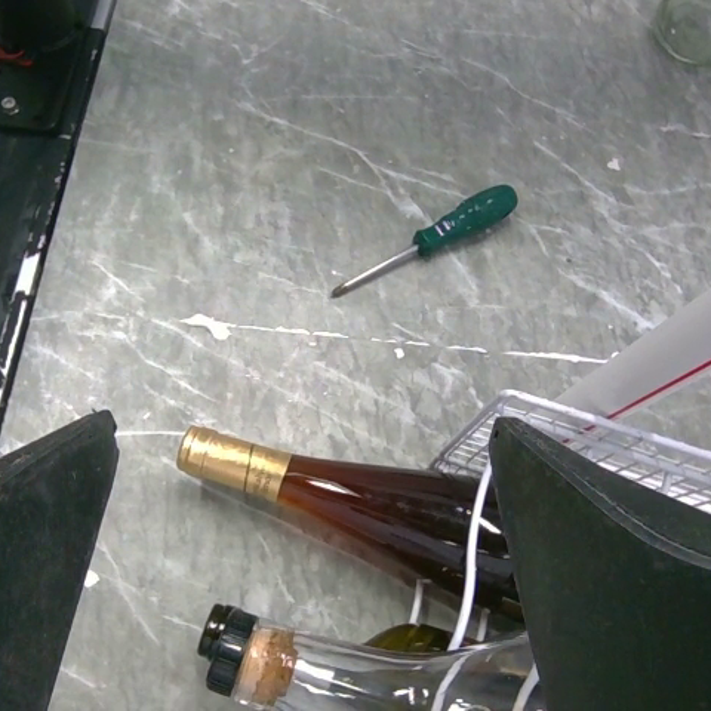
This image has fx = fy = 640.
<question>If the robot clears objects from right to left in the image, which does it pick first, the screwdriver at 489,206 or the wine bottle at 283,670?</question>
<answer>the screwdriver</answer>
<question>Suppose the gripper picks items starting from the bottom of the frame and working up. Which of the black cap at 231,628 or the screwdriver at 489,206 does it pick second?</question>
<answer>the screwdriver</answer>
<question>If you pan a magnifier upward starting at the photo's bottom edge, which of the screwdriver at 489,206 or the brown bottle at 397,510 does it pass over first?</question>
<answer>the brown bottle</answer>
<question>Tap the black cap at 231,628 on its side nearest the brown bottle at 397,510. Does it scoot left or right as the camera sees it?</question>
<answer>left</answer>
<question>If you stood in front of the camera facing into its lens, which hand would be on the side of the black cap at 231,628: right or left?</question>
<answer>right</answer>
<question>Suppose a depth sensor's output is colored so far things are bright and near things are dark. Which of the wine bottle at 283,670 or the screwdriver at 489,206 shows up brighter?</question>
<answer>the screwdriver</answer>
